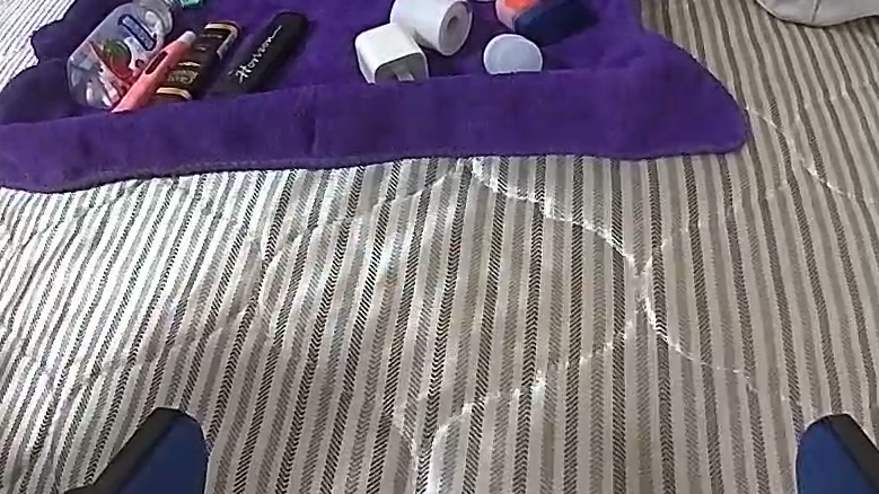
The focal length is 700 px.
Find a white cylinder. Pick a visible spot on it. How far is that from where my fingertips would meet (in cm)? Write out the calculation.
Where the fingertips would meet: pixel (508, 408), depth ≈ 12.9 cm
White cylinder: pixel (434, 17), depth ≈ 32.5 cm
Forward = object depth − fingertip depth = 32.5 − 12.9 = 19.6 cm
Right of the fingertips ≈ -3.4 cm
Down from the fingertips ≈ -13.3 cm
Distance = √(forward² + right² + down²) = √(19.6² + (-3.4)² + (-13.3)²) = 23.9 cm
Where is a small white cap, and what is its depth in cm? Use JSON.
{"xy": [510, 52], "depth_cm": 30.9}
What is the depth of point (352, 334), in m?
0.252
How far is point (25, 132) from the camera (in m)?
0.290
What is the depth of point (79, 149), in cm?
29.2
